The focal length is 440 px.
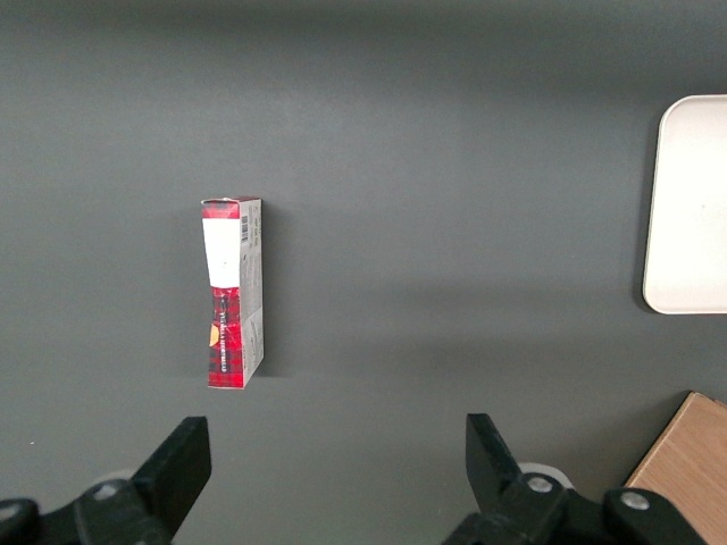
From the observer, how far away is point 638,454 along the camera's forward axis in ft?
1.927

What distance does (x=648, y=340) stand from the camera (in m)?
0.560

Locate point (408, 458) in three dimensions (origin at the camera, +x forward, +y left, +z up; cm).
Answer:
(58.6, -5.6, -24.0)

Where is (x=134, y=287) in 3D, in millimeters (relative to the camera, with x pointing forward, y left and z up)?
(538, 285, -11)

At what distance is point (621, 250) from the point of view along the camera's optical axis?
1.765 feet

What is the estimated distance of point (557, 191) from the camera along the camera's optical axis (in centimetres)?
52.3

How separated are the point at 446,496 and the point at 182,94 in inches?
23.95

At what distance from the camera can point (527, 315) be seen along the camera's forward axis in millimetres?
550

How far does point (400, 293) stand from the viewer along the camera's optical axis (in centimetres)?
54.4

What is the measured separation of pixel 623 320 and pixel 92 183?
668mm

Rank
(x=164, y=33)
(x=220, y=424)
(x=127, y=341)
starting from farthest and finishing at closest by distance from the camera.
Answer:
1. (x=220, y=424)
2. (x=127, y=341)
3. (x=164, y=33)

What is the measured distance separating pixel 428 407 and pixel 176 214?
1.295 feet

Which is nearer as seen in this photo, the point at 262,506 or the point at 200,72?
the point at 200,72

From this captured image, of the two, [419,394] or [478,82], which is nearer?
[478,82]

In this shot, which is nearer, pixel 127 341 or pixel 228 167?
pixel 228 167

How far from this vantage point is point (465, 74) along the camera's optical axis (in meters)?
0.497

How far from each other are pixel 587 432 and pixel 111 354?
2.050 ft

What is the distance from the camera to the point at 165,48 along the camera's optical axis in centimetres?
49.0

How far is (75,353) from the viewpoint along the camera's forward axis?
0.551 metres

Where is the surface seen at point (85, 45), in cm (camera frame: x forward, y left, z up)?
(48.8, 31.3, 25.9)

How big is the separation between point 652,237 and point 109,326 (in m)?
0.677

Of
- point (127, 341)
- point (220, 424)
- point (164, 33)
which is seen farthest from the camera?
point (220, 424)

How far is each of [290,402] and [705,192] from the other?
1.876 ft
